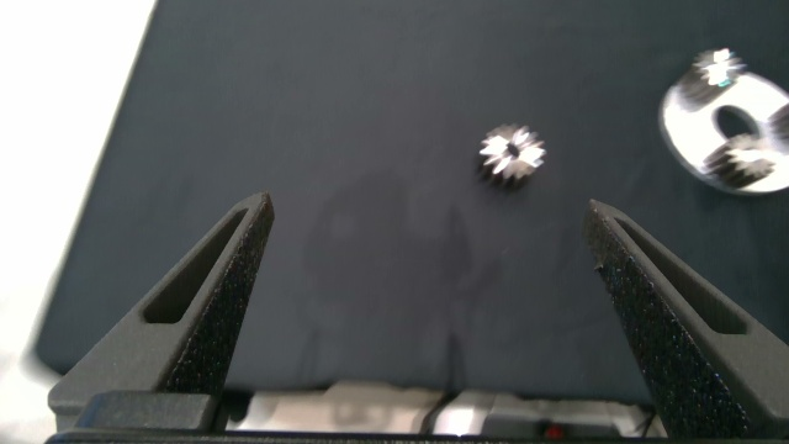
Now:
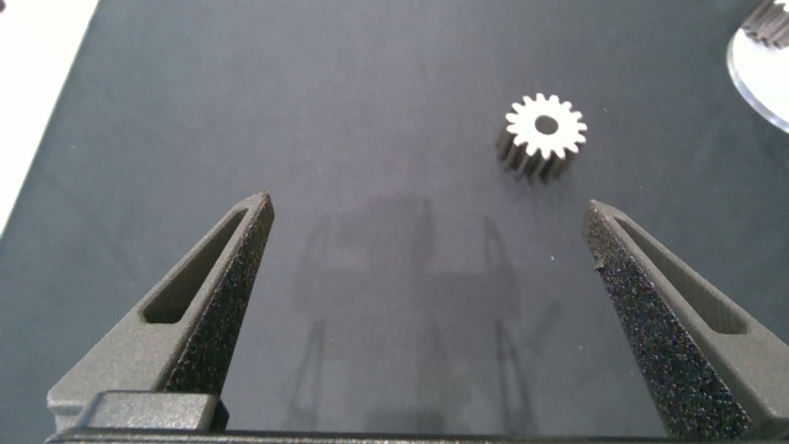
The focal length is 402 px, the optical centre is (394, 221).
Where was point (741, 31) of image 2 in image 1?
[673, 87]
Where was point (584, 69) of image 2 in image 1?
[550, 105]
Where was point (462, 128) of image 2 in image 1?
[449, 145]
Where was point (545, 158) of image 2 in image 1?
[508, 175]
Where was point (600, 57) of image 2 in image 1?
[565, 96]
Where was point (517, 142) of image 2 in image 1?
[488, 161]
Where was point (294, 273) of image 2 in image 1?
[310, 246]
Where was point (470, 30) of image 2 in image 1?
[464, 61]
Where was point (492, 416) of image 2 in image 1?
[449, 361]
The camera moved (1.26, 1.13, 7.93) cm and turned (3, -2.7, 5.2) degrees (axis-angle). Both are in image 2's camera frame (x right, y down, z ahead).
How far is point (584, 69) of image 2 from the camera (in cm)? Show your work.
Same point in image 1: (550, 105)
Lens distortion: small
Corrected for the turn = (550, 105) rotated by (-3, 2.7, -5.2) degrees = (559, 111)
Parallax in y = 111 - 69 = 42 px
Pixels from centre = 111 - 221 = -110 px
Depth = (focal length * move down - pixels from centre * move ahead) / parallax = (402 * 1.13 - (-110) * 7.93) / 42 = (454.26 - (-872.3)) / 42 = 1326.56 / 42 = 31.6 cm
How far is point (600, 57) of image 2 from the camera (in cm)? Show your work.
Same point in image 1: (565, 96)
Lens distortion: small
Corrected for the turn = (565, 96) rotated by (-3, 2.7, -5.2) degrees = (574, 101)
Parallax in y = 101 - 57 = 44 px
Pixels from centre = 101 - 221 = -120 px
Depth = (focal length * move down - pixels from centre * move ahead) / parallax = (402 * 1.13 - (-120) * 7.93) / 44 = (454.26 - (-951.6)) / 44 = 1405.86 / 44 = 32.0 cm
